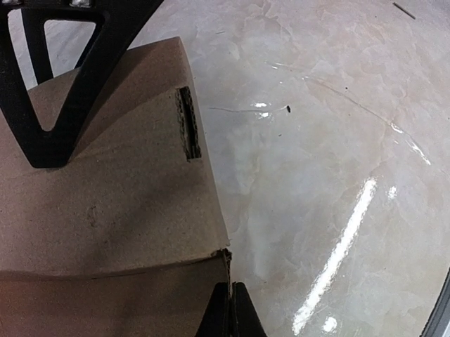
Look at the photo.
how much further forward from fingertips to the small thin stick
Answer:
17.8 cm
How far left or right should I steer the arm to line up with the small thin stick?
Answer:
right by 20.8 cm
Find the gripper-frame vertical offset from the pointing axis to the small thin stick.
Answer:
up by 16.2 cm
